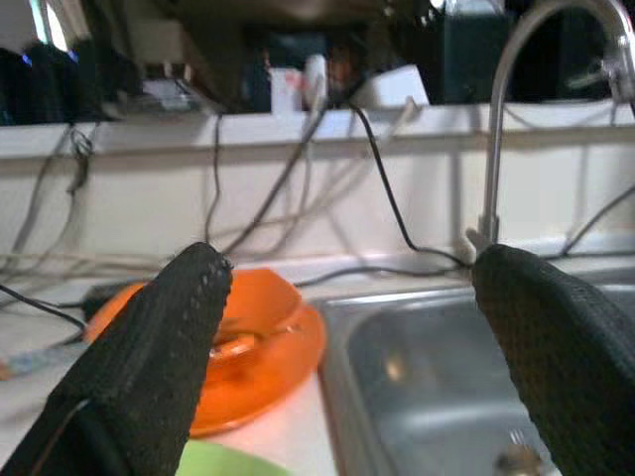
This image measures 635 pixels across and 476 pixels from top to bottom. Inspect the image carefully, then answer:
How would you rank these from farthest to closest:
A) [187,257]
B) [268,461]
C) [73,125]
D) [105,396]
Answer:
[73,125], [268,461], [187,257], [105,396]

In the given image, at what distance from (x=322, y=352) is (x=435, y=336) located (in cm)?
18.9

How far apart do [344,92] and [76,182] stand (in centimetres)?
36.8

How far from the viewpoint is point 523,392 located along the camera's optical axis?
81 mm

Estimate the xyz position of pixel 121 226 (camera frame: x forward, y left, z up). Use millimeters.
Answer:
(542, 267, 24)

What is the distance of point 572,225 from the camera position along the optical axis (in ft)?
2.053

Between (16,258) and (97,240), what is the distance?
0.101 metres

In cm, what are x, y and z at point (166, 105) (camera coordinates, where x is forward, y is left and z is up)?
(45.1, 17.3, 15.7)

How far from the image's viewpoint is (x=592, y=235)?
633mm

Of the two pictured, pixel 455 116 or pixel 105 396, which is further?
pixel 455 116

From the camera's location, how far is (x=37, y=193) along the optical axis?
518 mm

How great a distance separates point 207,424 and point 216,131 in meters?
0.346

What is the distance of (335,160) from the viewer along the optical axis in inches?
21.53

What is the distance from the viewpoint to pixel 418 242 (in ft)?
1.964

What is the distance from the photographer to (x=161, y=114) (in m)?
0.458

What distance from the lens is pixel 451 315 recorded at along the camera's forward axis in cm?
50.8

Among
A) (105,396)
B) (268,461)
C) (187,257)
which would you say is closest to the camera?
(105,396)

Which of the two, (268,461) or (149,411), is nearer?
(149,411)

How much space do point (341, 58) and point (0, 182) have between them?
1.555ft

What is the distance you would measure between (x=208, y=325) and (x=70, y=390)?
31mm

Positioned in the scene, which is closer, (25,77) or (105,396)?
(105,396)

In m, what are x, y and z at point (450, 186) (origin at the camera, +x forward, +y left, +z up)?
(0.581, -0.190, 0.083)

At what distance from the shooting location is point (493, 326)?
0.094 metres
